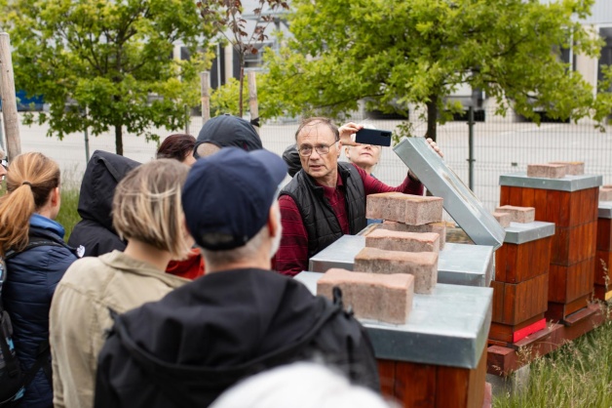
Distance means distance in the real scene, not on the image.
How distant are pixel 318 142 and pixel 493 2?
5.92m

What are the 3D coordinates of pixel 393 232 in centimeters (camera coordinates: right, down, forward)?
(36, 12, 313)

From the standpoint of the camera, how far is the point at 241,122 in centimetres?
418

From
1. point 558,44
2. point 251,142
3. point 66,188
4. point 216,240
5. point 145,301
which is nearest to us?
point 216,240

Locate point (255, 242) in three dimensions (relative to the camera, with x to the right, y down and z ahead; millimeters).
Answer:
(-125, 96, 1869)

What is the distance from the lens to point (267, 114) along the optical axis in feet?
33.2

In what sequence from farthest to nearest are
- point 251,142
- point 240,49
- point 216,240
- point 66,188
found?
point 66,188, point 240,49, point 251,142, point 216,240

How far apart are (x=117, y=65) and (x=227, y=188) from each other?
10433 millimetres

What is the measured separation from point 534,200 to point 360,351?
4.70 metres

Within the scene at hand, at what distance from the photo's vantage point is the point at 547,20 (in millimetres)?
9203

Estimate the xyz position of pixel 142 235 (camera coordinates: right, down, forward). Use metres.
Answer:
(-0.50, 0.10, 2.33)

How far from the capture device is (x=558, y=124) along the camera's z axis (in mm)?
16344

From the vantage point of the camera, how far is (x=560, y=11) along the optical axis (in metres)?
9.26

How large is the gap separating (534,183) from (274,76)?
4.93 m

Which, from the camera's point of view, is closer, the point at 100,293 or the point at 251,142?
the point at 100,293

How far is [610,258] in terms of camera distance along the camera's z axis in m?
6.80

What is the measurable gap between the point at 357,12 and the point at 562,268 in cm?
446

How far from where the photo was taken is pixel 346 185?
171 inches

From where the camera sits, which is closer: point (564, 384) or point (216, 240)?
point (216, 240)

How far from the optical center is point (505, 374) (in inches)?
204

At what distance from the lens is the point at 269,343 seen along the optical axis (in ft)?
5.64

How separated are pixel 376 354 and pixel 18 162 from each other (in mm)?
2154

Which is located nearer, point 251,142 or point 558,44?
point 251,142
